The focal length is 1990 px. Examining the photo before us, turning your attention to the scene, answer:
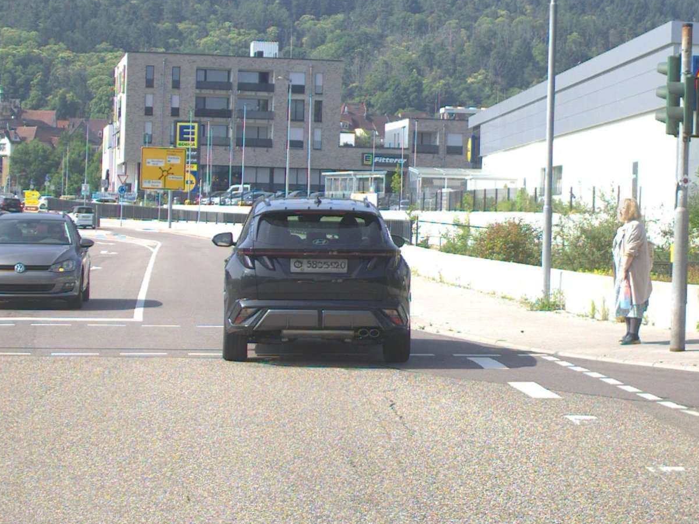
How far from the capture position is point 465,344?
22.8 metres

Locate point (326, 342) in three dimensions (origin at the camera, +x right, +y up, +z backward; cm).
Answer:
(-22, -77, -1910)

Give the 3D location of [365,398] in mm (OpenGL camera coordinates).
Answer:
(130, -1105, -16288)

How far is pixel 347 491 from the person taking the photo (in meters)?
11.0

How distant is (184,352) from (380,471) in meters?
9.71

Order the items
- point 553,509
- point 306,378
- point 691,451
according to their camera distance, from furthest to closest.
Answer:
point 306,378 → point 691,451 → point 553,509

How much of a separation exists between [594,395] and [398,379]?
2.11 metres

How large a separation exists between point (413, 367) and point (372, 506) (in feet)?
29.9

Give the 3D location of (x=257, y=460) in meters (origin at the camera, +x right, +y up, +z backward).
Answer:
(-0.56, -1.20, -12.12)

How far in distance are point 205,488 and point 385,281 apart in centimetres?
809

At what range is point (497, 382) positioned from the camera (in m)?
18.2

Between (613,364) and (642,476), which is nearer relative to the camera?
(642,476)

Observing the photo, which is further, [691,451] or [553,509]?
[691,451]

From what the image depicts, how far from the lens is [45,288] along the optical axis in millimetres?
29678

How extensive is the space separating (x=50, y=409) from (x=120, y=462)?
3116 mm

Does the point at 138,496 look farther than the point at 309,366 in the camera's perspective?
No

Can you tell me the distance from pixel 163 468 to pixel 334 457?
1.27m

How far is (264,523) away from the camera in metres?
9.79

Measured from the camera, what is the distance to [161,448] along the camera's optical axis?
12786 millimetres

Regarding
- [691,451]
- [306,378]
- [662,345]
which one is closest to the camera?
[691,451]

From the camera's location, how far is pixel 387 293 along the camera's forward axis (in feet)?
61.5

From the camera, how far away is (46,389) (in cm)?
1656

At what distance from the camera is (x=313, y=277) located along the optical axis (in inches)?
737
